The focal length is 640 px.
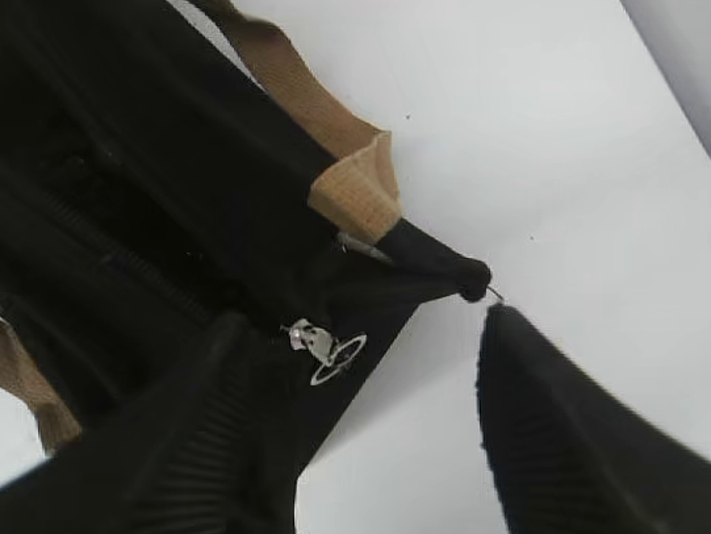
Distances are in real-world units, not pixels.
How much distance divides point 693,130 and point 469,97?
0.437 feet

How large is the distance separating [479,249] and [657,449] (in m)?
0.298

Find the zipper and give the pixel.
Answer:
(151, 272)

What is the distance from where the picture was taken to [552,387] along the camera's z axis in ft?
0.294

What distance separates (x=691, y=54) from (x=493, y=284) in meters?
0.173

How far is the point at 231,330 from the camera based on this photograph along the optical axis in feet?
0.353

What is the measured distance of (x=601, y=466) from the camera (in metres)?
0.072

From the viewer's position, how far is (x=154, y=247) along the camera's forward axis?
11.60 inches

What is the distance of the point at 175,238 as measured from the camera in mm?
294

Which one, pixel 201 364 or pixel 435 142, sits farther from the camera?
pixel 435 142

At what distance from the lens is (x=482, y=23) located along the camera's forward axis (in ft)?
1.208

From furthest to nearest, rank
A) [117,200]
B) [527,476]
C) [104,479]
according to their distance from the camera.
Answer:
[117,200]
[527,476]
[104,479]

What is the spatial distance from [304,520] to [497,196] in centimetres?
21.1

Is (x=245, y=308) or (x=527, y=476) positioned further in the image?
(x=245, y=308)

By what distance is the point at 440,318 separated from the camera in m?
0.371

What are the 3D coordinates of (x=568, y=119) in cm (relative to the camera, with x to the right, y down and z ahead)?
(12.5, -8.7, 37.1)

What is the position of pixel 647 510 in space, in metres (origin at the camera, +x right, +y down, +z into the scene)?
(0.028, 0.023, 0.063)

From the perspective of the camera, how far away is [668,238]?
374 mm
